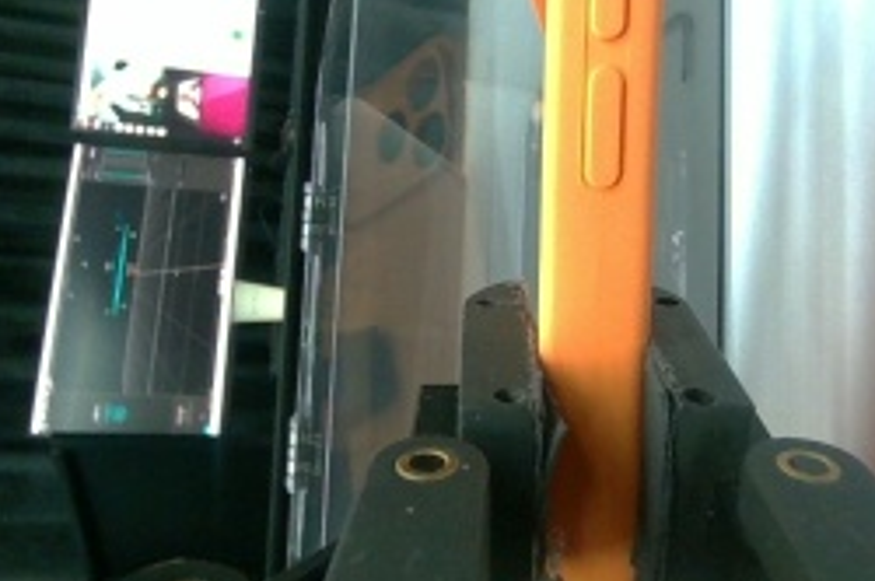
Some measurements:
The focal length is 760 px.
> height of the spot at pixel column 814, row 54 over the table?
0.0 inches
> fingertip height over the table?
2.8 inches
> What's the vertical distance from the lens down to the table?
4.6 inches
